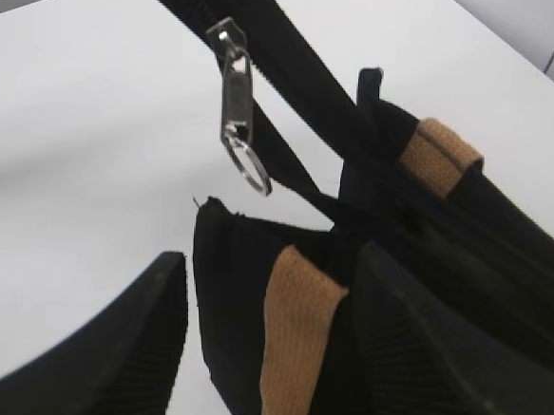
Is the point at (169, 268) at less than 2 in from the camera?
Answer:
no
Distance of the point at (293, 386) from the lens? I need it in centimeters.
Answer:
about 18.8 cm
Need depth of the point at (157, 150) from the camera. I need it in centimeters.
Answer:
about 40.4 cm
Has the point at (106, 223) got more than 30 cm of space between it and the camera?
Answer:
yes
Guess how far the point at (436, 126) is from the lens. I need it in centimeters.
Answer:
about 20.0 cm
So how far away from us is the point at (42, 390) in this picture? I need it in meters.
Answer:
about 0.065 m
